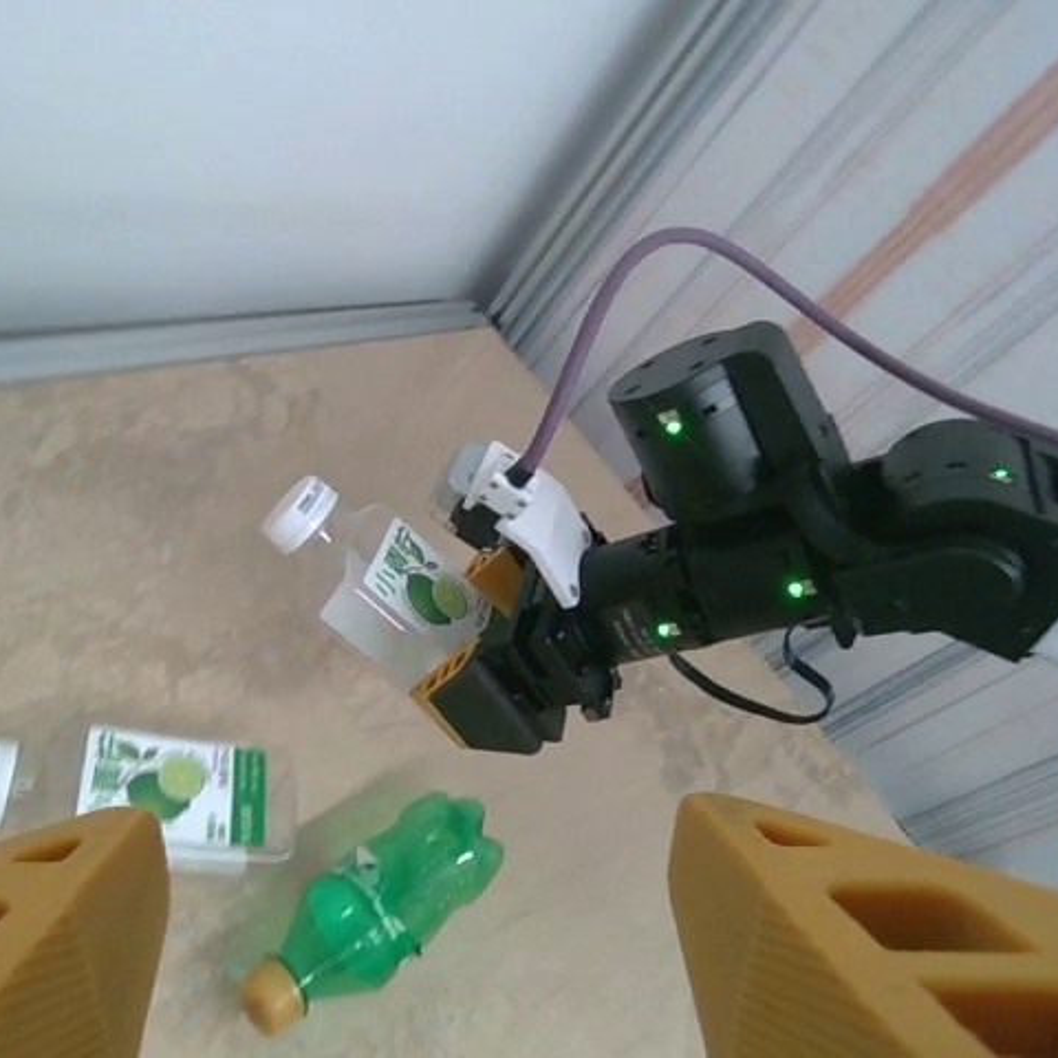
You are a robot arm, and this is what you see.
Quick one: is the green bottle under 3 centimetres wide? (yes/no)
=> No
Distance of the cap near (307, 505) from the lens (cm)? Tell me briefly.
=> Depth: 41.7 centimetres.
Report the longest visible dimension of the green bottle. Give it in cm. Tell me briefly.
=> Around 16.0 centimetres long.
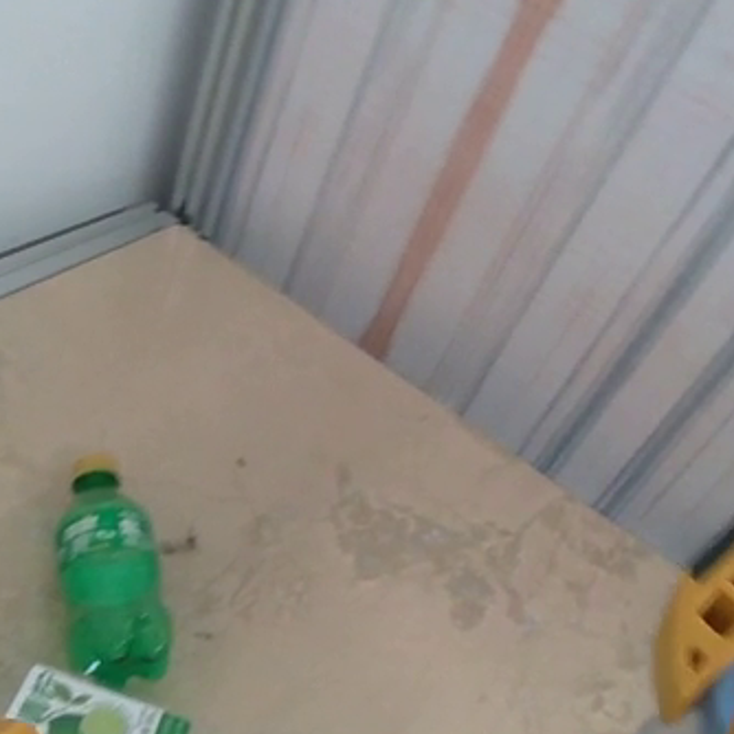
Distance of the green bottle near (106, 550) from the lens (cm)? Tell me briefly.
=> Depth: 51.3 centimetres.
